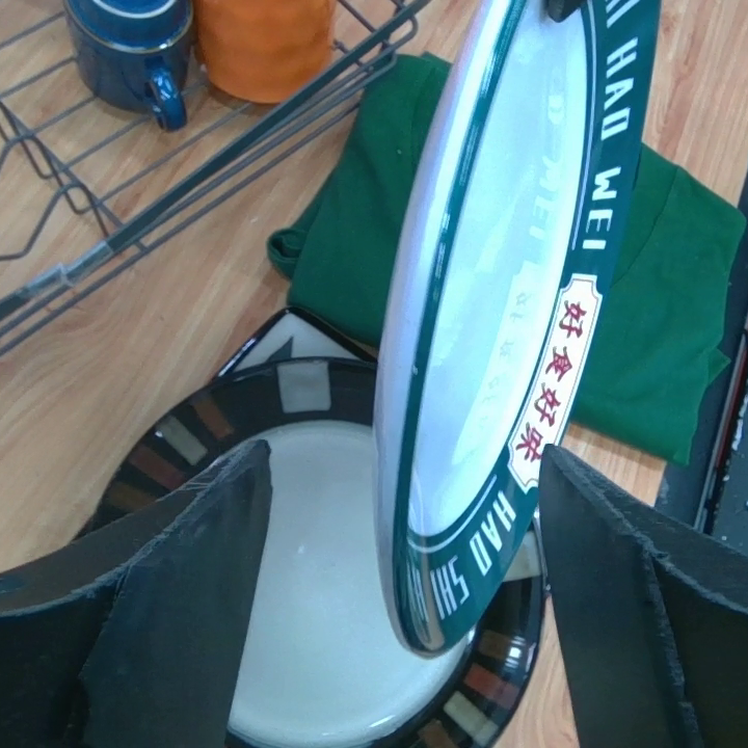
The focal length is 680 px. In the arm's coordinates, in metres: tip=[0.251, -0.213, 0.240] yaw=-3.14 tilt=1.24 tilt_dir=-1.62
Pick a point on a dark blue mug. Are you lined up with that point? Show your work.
Dark blue mug: pixel (132, 47)
Where the gripper would land, going straight down: (403, 466)
Error right in the image ≈ -0.126 m
Error up in the image ≈ 0.249 m
Image right, in the arm's axes = (cos(yaw), sin(yaw)) = (cos(-3.14), sin(-3.14)) = (-1.000, -0.002)
Image up, in the arm's axes = (-sin(yaw), cos(yaw)) = (0.002, -1.000)
Move = error right × image right + error up × image up = -0.126 × (-1.000, -0.002) + 0.249 × (0.002, -1.000) = (0.126, -0.249) m
Target = tip + move = (0.251, -0.213) + (0.126, -0.249) = (0.377, -0.462) m
Length of the move = √(0.126² + (-0.249)²) = 0.279 m
Lined up (within 0.02 m)? 0.279 ≥ 0.02, so no
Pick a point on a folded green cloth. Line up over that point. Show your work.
Folded green cloth: pixel (655, 296)
Where the gripper would land, going straight down: (403, 466)
Error right in the image ≈ 0.191 m
Error up in the image ≈ 0.169 m
Image right, in the arm's axes = (cos(yaw), sin(yaw)) = (cos(-3.14), sin(-3.14)) = (-1.000, -0.002)
Image up, in the arm's axes = (-sin(yaw), cos(yaw)) = (0.002, -1.000)
Move = error right × image right + error up × image up = 0.191 × (-1.000, -0.002) + 0.169 × (0.002, -1.000) = (-0.191, -0.169) m
Target = tip + move = (0.251, -0.213) + (-0.191, -0.169) = (0.060, -0.382) m
Length of the move = √((-0.191)² + (-0.169)²) = 0.255 m
Lined up before the move (within 0.02 m)? 0.255 ≥ 0.02, so no
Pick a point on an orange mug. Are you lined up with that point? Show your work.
Orange mug: pixel (264, 39)
Where the gripper would land, going straight down: (403, 466)
Error right in the image ≈ -0.060 m
Error up in the image ≈ 0.273 m
Image right, in the arm's axes = (cos(yaw), sin(yaw)) = (cos(-3.14), sin(-3.14)) = (-1.000, -0.002)
Image up, in the arm's axes = (-sin(yaw), cos(yaw)) = (0.002, -1.000)
Move = error right × image right + error up × image up = -0.060 × (-1.000, -0.002) + 0.273 × (0.002, -1.000) = (0.061, -0.273) m
Target = tip + move = (0.251, -0.213) + (0.061, -0.273) = (0.312, -0.486) m
Length of the move = √(0.061² + (-0.273)²) = 0.280 m
Lined up (within 0.02 m)? 0.280 ≥ 0.02, so no
